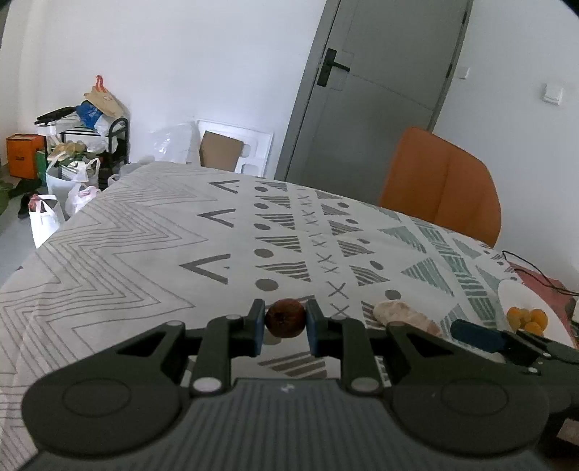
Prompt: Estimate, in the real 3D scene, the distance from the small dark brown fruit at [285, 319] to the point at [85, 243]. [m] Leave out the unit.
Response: 0.20

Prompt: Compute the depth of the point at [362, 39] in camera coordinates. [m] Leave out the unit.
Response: 1.17

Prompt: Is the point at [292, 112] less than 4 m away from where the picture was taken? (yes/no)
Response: yes

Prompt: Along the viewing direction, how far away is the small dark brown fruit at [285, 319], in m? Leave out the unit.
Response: 0.13

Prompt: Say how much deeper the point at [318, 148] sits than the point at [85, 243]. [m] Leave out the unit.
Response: 1.36

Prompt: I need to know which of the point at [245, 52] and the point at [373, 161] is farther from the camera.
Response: point at [373, 161]

